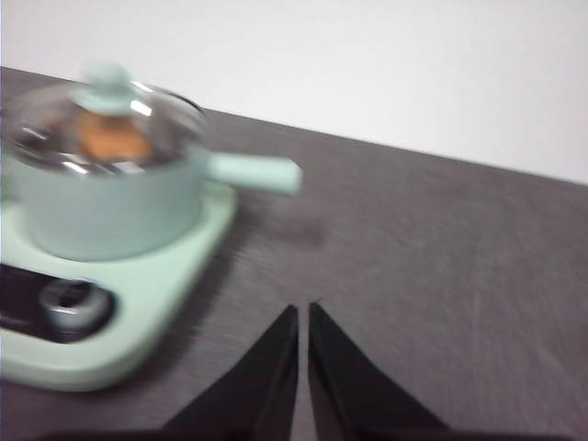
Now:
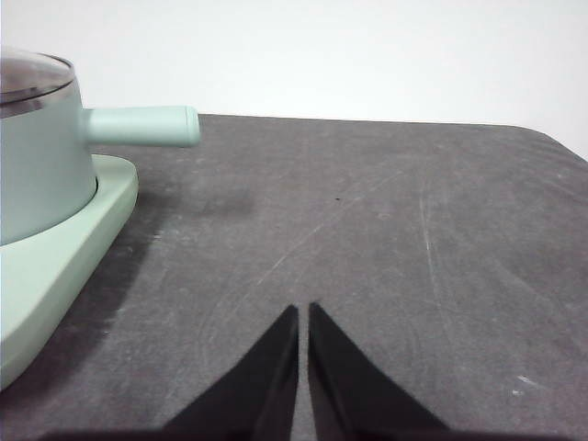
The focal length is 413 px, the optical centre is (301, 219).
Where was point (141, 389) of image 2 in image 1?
hidden
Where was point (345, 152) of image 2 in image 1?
[414, 189]
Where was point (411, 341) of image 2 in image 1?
[442, 400]
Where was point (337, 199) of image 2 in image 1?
[399, 242]
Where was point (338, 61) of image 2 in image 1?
[423, 96]
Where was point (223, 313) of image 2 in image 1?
hidden
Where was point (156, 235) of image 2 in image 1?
[239, 252]
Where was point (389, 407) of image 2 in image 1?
on the gripper
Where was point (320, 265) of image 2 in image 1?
[374, 308]
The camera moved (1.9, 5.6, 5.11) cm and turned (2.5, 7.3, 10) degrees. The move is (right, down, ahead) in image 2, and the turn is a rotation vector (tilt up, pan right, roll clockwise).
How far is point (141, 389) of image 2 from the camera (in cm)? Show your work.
In image 1: hidden, so can't triangulate
Depth by eye ≈ 24.4 cm
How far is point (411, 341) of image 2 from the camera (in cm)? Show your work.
In image 1: (442, 400)
Lens distortion: small
With the camera's turn undone = (442, 400) rotated by (-2.5, -7.3, -10) degrees = (417, 392)
Shift in y = 392 - 341 = 51 px
Pixels from centre = 392 - 219 = 173 px
Depth = (focal length * move down - pixels from centre * move ahead) / shift = (413 * 5.6 - 173 * 5.11) / 51 = (2312.8 - 884.03) / 51 = 1428.77 / 51 = 28.0 cm
